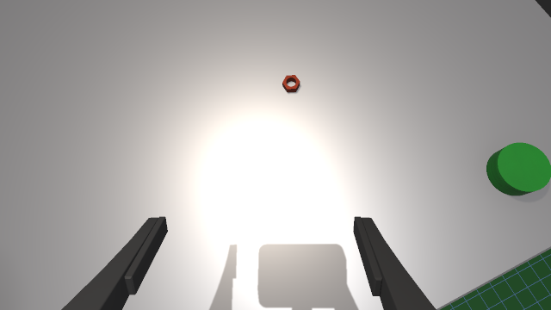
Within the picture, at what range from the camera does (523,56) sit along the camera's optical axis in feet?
1.24

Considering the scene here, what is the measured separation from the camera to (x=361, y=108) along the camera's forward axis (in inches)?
14.59

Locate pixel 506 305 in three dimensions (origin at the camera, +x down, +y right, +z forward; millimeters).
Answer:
(449, 691, 1072)

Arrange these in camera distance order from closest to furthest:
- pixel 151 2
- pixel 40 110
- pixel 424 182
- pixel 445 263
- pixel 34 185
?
pixel 445 263 → pixel 424 182 → pixel 34 185 → pixel 40 110 → pixel 151 2

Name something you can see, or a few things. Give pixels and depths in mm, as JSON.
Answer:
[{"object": "cylinder", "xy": [518, 169], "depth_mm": 323}, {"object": "nut", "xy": [291, 79], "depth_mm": 381}]

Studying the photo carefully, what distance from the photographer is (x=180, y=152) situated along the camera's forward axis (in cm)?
36.8

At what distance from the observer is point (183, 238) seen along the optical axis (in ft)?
1.12

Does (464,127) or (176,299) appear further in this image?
(464,127)

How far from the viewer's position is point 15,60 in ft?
1.35

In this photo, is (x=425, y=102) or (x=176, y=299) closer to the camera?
(x=176, y=299)

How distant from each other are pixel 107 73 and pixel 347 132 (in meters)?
0.27

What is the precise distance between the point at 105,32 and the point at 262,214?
0.28 metres

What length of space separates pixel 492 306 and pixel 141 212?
1134 mm

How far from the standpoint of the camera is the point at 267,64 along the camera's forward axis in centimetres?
39.3

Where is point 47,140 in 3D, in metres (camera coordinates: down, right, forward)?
(-0.015, -0.242, 0.380)

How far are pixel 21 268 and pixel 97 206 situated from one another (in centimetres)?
8.9

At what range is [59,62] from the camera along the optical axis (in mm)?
409

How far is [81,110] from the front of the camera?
38.9cm
